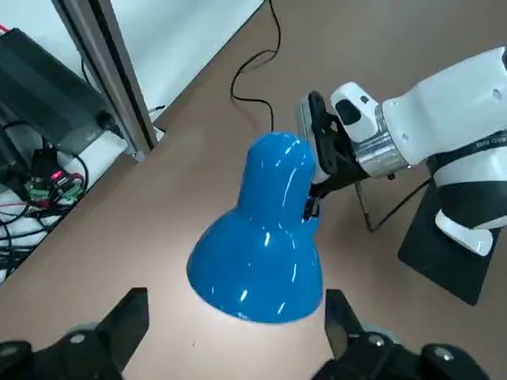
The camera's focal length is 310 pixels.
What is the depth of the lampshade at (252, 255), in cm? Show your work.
Actual size: about 11.5 cm
Edges: (246, 159), (257, 321)
Apparent size = sqrt((257 - 246)^2 + (321 - 159)^2) = 162 px
Depth = focal length * actual size / apparent size = 310 * 11.5 / 162 = 22.0 cm
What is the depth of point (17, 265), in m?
0.484
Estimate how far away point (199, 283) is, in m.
0.222
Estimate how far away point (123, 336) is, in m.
0.115
